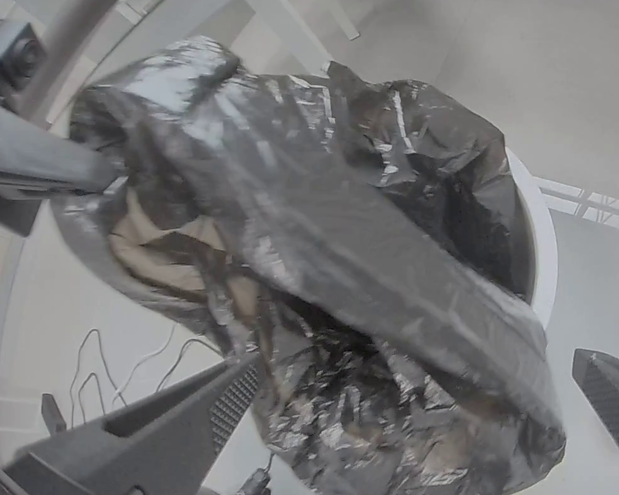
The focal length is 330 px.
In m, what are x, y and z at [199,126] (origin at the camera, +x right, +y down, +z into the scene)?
(-0.036, -0.036, 0.100)

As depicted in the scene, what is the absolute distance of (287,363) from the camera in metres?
0.21

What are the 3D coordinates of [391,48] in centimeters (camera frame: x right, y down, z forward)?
(15.1, -41.2, 58.3)

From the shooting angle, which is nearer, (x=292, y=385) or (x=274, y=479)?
(x=292, y=385)

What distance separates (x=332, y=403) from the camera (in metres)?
0.20

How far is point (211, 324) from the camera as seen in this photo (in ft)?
0.69

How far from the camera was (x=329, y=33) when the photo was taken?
2.337 feet

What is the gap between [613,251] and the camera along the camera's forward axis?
28.7 cm

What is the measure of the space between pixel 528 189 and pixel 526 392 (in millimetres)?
120

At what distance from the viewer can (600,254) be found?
0.30 metres

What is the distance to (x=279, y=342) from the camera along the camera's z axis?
21.2cm

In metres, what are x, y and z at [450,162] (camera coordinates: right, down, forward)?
(0.071, -0.043, 0.152)

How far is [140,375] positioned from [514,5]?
1.18m

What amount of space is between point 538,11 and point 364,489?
2.422 feet

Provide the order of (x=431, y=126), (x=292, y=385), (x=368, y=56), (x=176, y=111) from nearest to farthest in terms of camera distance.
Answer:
(x=176, y=111) → (x=431, y=126) → (x=292, y=385) → (x=368, y=56)

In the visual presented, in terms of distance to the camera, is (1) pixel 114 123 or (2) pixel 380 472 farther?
(2) pixel 380 472

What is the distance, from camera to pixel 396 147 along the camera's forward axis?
0.524 ft

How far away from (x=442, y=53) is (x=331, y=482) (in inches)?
25.35

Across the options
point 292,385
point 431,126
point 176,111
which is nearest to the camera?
point 176,111

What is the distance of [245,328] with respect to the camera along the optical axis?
0.674ft

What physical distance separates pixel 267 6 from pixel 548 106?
1.371 ft

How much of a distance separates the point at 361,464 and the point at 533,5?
2.437 feet

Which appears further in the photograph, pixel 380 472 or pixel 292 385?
pixel 292 385
